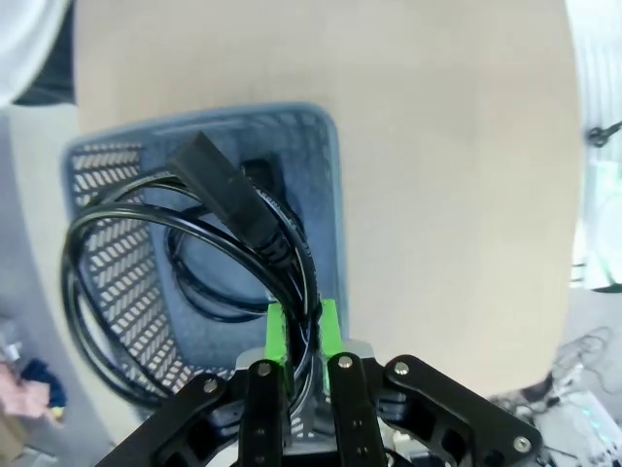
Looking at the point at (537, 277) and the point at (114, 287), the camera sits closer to the point at (114, 287).
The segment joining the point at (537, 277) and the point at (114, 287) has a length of 18.7 inches.
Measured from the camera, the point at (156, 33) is 12.2 inches away.
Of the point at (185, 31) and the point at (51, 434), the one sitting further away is the point at (51, 434).
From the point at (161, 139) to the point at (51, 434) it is 116.1 inches.
